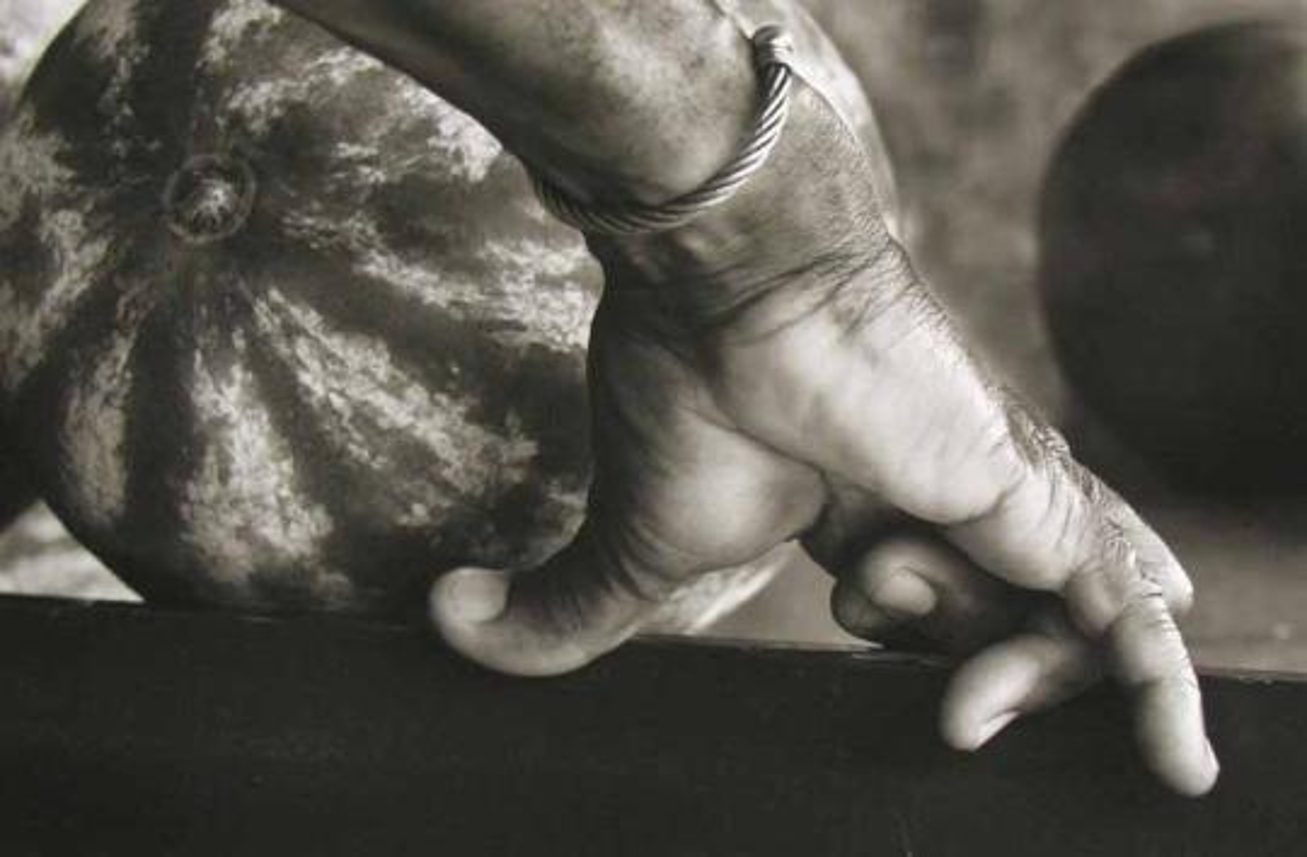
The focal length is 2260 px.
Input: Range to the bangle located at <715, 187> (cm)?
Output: Depth: 55.4 cm.
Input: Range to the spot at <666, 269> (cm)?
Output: Depth: 58.3 cm.
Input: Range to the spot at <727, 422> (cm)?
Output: Depth: 60.6 cm.
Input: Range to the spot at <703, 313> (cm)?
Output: Depth: 58.6 cm.
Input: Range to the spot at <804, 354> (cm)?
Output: Depth: 58.3 cm.
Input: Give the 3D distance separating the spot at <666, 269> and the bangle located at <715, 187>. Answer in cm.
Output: Somewhere around 3.6 cm.
